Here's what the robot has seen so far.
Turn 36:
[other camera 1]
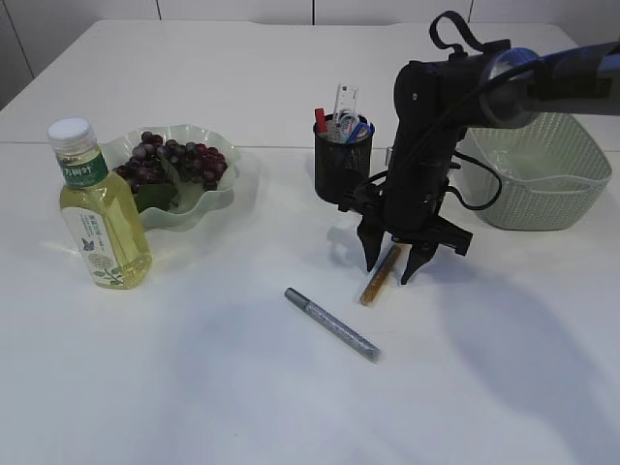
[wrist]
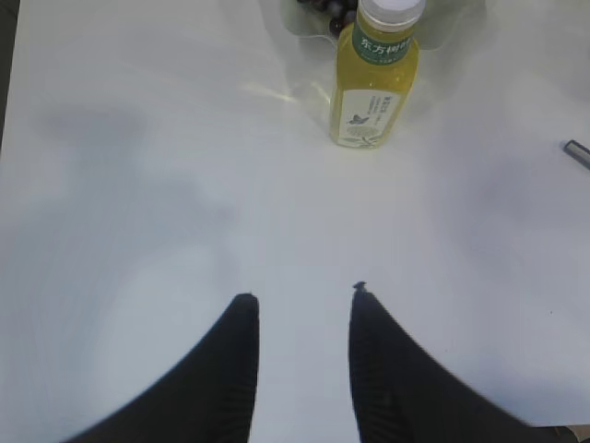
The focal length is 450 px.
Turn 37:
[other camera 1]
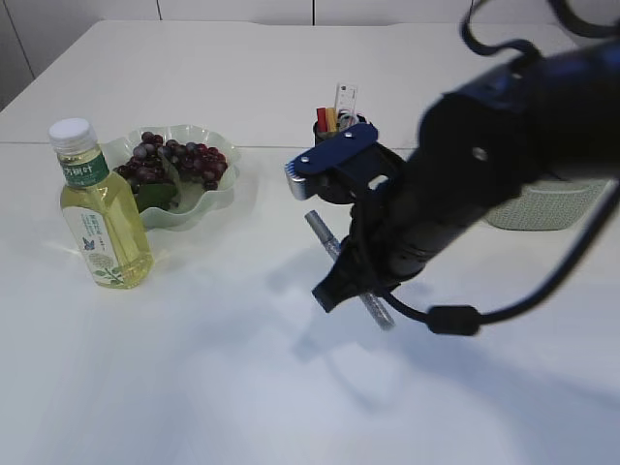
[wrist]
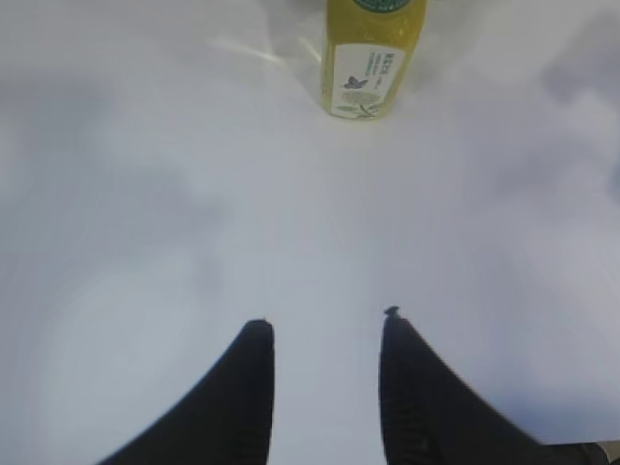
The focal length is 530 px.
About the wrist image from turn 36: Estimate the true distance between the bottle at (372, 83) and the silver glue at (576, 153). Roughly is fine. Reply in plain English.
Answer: It comes to 25 cm.
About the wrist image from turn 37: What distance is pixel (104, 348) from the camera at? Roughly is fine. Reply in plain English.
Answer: Somewhere near 41 cm.
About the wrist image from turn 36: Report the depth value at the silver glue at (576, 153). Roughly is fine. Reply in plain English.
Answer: Looks like 45 cm.
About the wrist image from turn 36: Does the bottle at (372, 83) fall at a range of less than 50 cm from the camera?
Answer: Yes.
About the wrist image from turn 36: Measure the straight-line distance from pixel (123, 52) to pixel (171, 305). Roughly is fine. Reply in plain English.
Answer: They're about 28 cm apart.
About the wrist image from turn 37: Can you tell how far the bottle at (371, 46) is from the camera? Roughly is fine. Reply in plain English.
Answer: Maybe 32 cm.
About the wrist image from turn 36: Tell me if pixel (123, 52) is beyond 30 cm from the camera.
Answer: Yes.
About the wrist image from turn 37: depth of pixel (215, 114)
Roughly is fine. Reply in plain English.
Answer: The depth is 45 cm.
